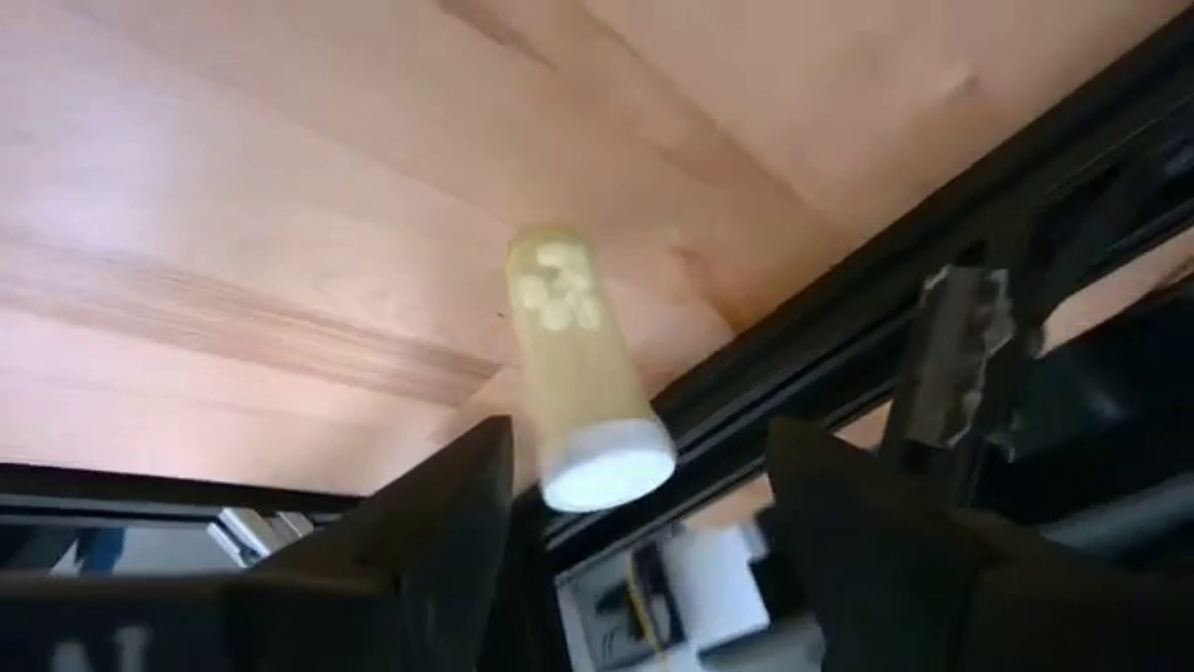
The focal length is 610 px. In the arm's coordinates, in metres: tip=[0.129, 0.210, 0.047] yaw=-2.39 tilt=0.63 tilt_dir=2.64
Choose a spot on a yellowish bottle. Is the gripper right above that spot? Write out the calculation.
Yellowish bottle: pixel (607, 450)
Where the gripper would land: (646, 414)
Gap right in the picture ≈ -0.008 m
Gap up in the picture ≈ -0.003 m
Picture right, in the arm's axes = (cos(yaw), sin(yaw)) = (cos(-2.39), sin(-2.39)) = (-0.731, -0.683)
Picture up, in the arm's axes = (-sin(yaw), cos(yaw)) = (0.683, -0.731)
Move = gap right × picture right + gap up × picture up = -0.008 × (-0.731, -0.683) + (-0.003) × (0.683, -0.731) = (0.004, 0.008) m
Target = tip + move = (0.129, 0.210) + (0.004, 0.008) = (0.133, 0.218) m
Length of the move = √(0.004² + 0.008²) = 0.009 m
Lined up (within 0.02 m)? 0.009 < 0.02, so yes
